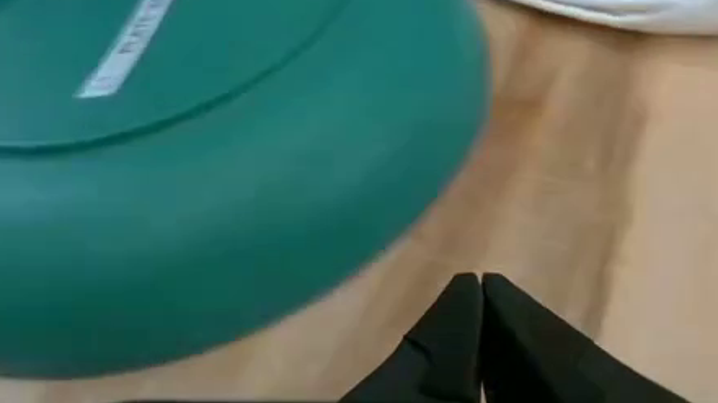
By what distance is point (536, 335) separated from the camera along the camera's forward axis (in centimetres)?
7.3

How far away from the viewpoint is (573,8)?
0.229 metres

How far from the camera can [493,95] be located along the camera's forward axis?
0.220 m

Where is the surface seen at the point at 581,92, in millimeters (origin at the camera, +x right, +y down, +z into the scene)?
(93, -46, 212)

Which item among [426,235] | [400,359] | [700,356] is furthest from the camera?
[426,235]

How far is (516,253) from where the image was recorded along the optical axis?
0.544 feet

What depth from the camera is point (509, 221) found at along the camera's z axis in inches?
6.89

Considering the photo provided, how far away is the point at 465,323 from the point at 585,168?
0.421 ft

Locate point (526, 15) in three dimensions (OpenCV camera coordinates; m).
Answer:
(0.083, -0.092, 0.254)

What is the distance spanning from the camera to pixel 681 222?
0.532 ft

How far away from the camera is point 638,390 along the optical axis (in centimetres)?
5.7

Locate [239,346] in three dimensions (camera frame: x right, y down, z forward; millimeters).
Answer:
(-35, 43, 161)

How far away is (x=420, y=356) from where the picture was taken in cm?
6.8

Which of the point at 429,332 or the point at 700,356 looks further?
the point at 700,356

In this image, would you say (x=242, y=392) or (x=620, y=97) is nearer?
(x=242, y=392)

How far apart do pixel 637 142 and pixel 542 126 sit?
0.117 ft

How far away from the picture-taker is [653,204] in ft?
0.553

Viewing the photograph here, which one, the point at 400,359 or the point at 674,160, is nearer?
the point at 400,359

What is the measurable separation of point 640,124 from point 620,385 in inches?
6.53

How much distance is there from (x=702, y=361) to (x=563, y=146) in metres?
0.091

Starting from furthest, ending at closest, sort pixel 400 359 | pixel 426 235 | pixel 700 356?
pixel 426 235 → pixel 700 356 → pixel 400 359

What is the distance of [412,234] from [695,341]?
9.1 cm

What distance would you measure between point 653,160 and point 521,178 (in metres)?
0.049
